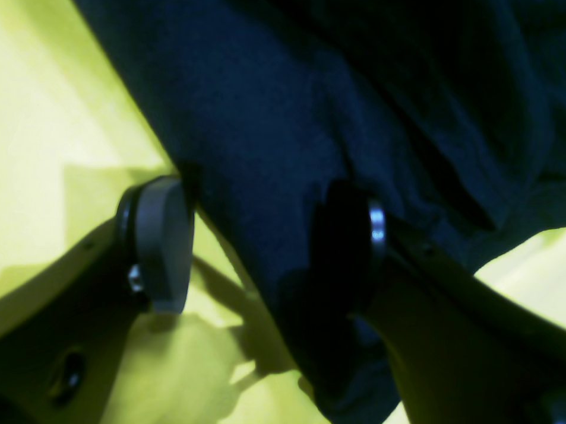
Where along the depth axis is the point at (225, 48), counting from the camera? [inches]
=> About 3.6 inches
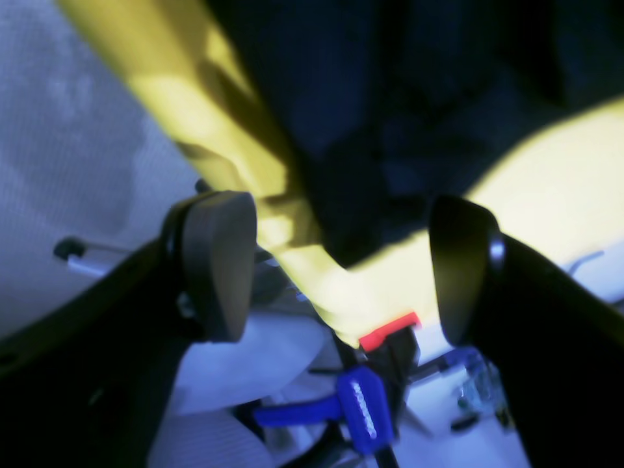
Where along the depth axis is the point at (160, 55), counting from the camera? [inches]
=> About 4.5 inches
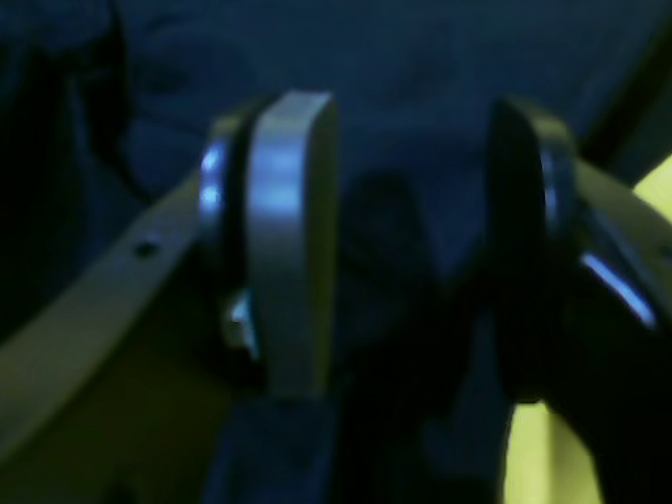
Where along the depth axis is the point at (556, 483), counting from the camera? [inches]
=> About 6.2 inches
